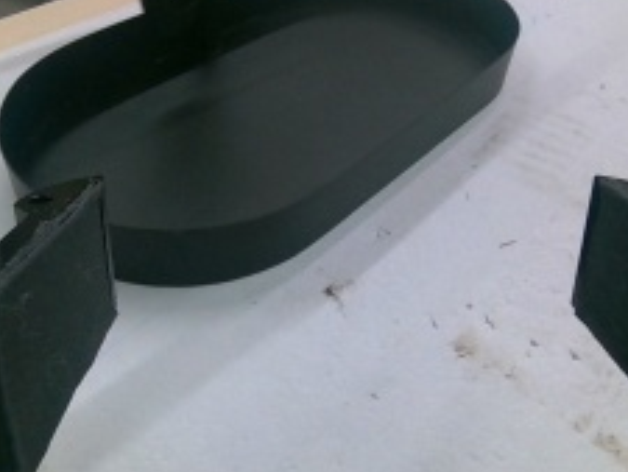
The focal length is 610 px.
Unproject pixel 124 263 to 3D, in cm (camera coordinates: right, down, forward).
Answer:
(-6.9, 1.0, 21.8)

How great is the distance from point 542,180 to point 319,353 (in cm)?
14.6

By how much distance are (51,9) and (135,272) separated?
26.6cm

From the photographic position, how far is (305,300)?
0.23m

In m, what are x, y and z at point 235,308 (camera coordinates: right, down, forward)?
(-0.029, 0.026, 0.221)

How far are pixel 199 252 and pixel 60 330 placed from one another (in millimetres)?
131

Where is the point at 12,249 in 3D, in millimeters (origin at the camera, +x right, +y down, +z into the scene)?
(-39, 2, 77)

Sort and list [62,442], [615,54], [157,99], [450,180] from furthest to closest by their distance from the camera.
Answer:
[615,54], [157,99], [450,180], [62,442]

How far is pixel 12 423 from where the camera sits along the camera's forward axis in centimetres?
7.1

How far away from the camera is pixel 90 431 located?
7.29 inches

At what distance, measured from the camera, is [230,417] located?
7.58 inches

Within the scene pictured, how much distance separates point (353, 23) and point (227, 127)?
5.39 inches

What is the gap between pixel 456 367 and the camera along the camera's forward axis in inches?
8.37

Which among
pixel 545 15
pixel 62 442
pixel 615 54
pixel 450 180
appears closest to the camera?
pixel 62 442

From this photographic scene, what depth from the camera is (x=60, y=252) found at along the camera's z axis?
8.4 cm

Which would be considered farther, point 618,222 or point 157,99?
point 157,99

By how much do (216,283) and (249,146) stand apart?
0.09 metres

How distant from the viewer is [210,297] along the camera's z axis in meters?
0.22

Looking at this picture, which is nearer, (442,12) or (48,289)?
(48,289)

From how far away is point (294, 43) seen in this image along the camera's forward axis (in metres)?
0.36

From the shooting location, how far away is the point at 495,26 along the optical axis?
0.36 meters

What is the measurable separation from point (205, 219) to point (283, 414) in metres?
0.09

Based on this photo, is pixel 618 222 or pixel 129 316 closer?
pixel 618 222
